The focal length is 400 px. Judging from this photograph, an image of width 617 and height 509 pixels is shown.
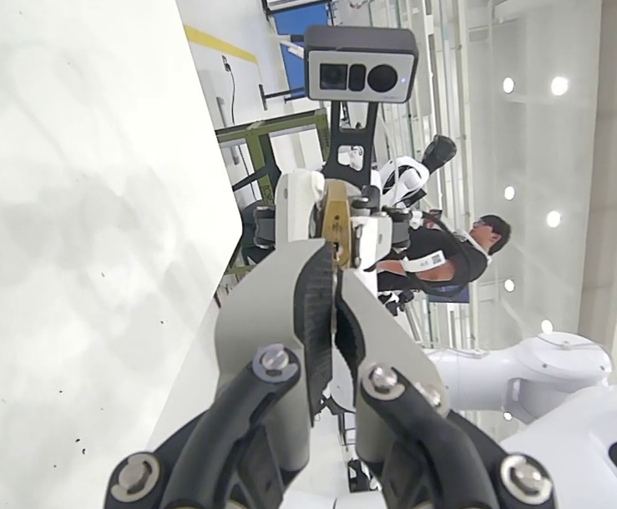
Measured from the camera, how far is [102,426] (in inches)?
11.43

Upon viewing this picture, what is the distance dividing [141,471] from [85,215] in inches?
11.74

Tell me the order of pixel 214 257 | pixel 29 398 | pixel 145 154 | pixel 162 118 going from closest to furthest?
pixel 29 398
pixel 145 154
pixel 162 118
pixel 214 257

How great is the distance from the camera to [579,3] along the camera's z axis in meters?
3.501

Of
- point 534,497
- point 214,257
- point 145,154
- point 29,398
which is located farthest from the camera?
point 214,257

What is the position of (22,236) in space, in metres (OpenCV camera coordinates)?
(-0.179, -0.011, 0.258)

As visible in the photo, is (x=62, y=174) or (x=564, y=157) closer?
(x=62, y=174)

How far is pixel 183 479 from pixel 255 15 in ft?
18.829

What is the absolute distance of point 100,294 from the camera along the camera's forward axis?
0.325 metres

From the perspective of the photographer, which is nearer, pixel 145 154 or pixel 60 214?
pixel 60 214

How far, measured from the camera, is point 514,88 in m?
4.701

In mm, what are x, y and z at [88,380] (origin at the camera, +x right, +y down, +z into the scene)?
(-157, 90, 288)

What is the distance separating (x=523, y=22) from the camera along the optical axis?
4.345m

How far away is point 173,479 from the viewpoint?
70mm

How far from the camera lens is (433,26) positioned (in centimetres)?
517.0

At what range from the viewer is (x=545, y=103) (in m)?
4.222

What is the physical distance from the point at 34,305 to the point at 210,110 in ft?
9.257

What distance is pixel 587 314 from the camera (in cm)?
419.1

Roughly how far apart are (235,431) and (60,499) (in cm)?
24.3

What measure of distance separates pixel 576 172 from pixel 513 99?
1376 millimetres

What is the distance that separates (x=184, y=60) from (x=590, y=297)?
15.926 ft

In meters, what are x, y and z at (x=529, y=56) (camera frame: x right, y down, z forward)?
(2.482, -2.240, 4.333)

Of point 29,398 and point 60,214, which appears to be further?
point 60,214
